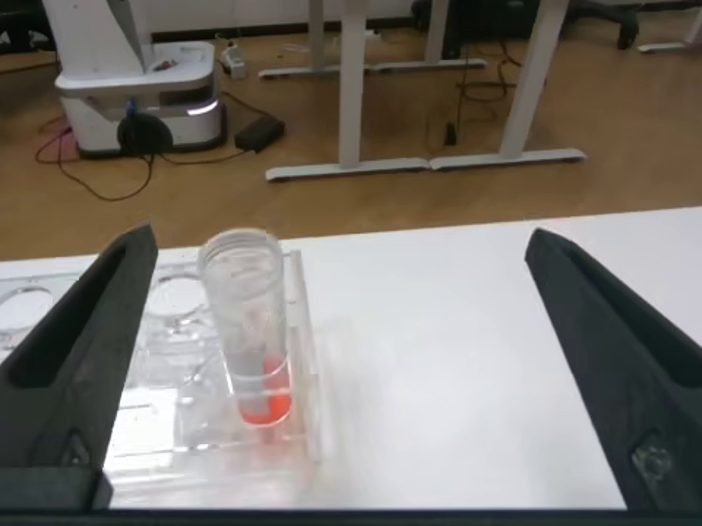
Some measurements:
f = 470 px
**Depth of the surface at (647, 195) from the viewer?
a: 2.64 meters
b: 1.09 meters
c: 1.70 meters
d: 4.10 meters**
c: 1.70 meters

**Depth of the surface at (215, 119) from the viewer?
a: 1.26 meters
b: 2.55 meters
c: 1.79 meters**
c: 1.79 meters

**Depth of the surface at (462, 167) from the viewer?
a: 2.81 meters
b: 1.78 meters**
b: 1.78 meters

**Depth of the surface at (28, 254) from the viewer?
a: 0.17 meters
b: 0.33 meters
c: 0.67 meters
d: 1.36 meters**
d: 1.36 meters

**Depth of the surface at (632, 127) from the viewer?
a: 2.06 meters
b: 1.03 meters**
a: 2.06 meters

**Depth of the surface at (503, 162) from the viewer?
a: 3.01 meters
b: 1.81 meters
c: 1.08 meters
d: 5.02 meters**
b: 1.81 meters

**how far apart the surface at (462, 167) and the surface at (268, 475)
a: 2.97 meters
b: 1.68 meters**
b: 1.68 meters

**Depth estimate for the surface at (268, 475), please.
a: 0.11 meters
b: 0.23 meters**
b: 0.23 meters

